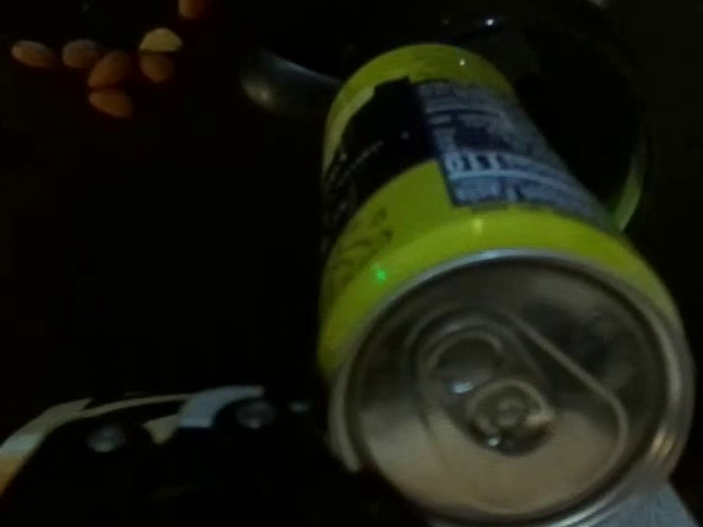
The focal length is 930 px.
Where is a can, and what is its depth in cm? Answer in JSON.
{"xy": [507, 370], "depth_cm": 14.1}
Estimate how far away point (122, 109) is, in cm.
37.7
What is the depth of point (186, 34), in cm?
36.4
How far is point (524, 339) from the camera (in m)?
0.139
